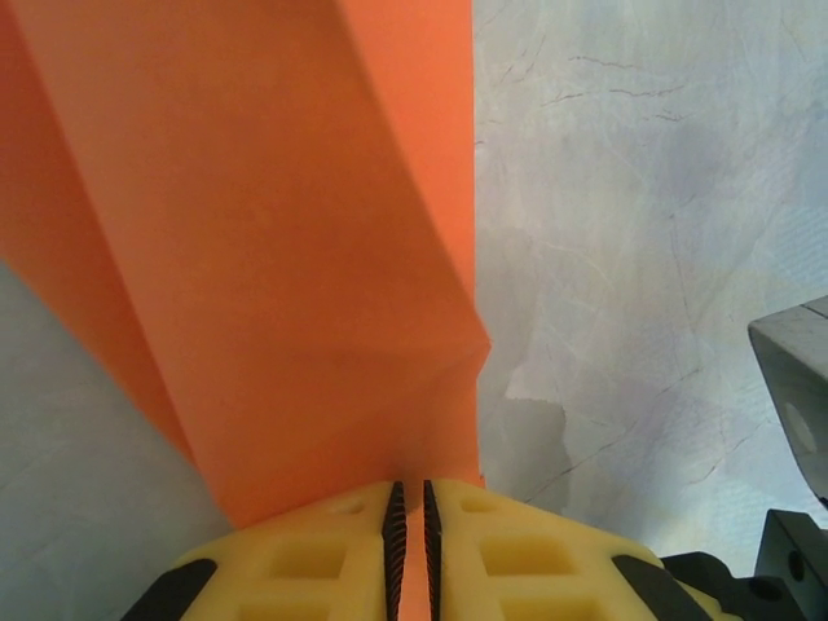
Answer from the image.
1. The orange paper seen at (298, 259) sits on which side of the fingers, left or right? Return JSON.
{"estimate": "left"}
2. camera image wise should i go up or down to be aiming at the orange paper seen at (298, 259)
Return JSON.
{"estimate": "up"}
